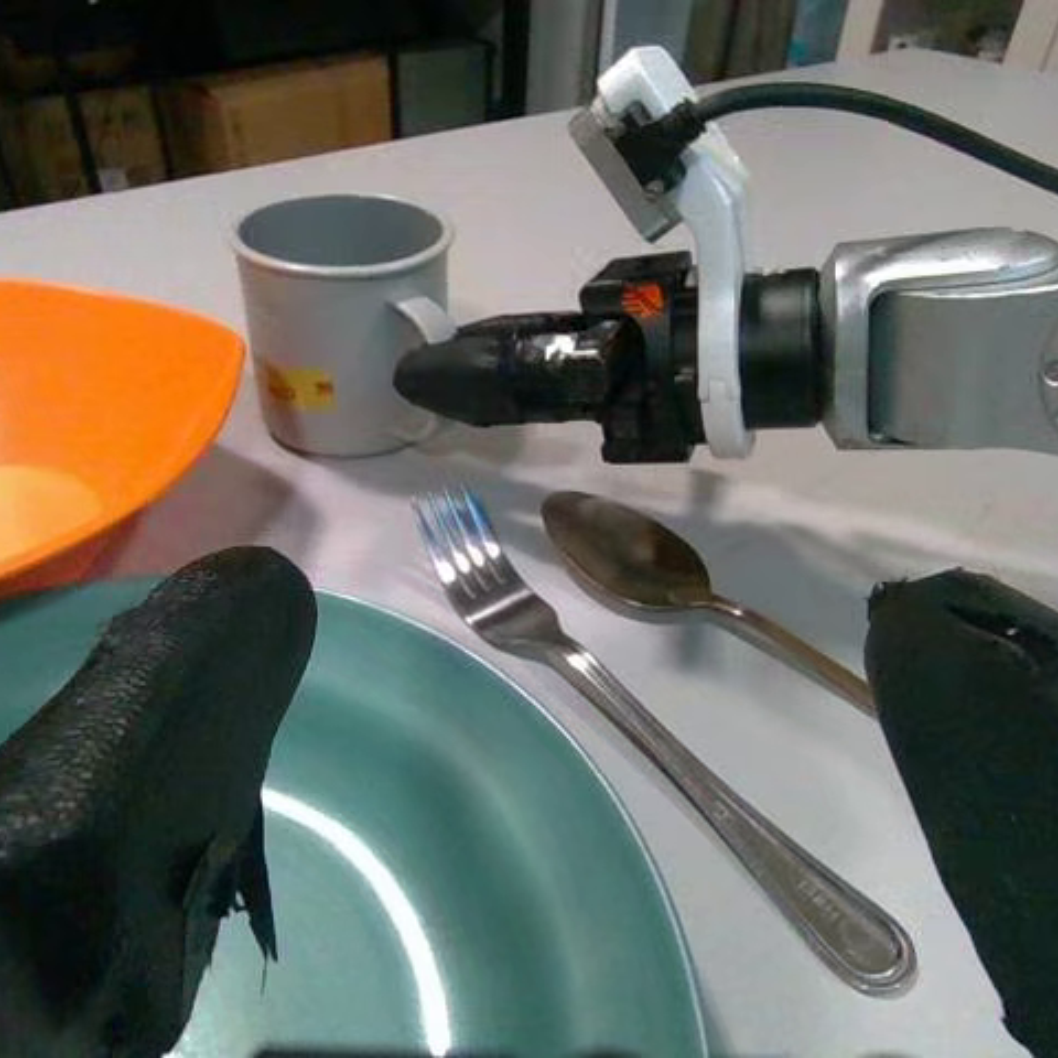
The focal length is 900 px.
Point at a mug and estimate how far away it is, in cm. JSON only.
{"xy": [340, 270], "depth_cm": 29.8}
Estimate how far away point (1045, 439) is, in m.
0.23
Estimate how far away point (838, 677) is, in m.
0.26
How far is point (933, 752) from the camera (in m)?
0.09
